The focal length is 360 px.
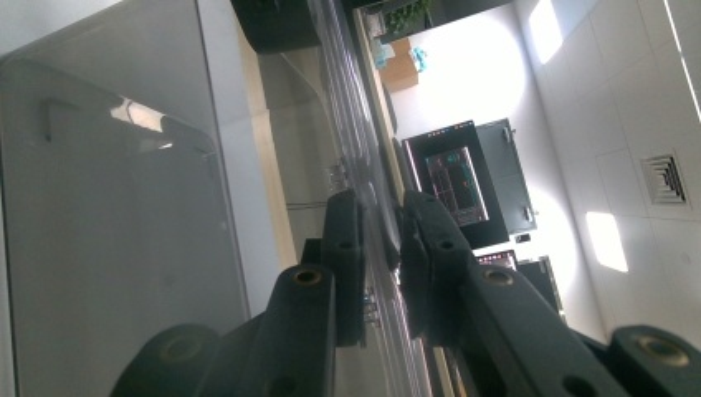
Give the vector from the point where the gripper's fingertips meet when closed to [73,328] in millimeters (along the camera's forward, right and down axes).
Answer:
(40, -127, 47)

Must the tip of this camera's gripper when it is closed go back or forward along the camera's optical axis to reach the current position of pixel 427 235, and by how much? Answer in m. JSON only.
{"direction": "back", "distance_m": 0.031}

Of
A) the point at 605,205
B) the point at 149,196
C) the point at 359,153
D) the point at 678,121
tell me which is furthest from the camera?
the point at 605,205

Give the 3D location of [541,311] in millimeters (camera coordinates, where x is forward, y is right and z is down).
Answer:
(60, 32, 19)

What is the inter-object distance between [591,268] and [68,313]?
4.634 m

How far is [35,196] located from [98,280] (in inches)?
1.81

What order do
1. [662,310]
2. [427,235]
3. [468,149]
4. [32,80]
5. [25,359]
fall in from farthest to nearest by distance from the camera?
[662,310], [468,149], [32,80], [25,359], [427,235]

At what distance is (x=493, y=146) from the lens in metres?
4.055

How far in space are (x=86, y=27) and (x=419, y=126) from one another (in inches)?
169.45

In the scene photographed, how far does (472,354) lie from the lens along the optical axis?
0.069m

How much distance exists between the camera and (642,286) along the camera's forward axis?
10.273 ft

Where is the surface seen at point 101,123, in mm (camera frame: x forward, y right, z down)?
(192, -134, -41)

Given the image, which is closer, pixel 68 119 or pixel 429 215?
pixel 429 215

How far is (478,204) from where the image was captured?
5.533 feet

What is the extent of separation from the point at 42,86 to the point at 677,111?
332.6cm

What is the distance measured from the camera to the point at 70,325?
5.95 inches

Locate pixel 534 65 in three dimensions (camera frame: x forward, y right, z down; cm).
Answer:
(401.5, 209.3, -150.4)

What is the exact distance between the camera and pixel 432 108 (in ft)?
13.955

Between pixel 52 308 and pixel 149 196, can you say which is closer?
pixel 52 308

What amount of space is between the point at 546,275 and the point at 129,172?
4375 millimetres

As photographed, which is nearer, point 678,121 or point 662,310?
point 678,121

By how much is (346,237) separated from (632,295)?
4231 mm

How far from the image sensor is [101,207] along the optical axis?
180 mm

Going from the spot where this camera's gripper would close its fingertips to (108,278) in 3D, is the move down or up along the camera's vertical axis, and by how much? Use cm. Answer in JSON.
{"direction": "down", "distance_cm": 3.1}

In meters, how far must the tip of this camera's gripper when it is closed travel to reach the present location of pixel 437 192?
1.685

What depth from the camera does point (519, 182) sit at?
157.09 inches

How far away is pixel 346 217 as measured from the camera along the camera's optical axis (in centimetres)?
9.0
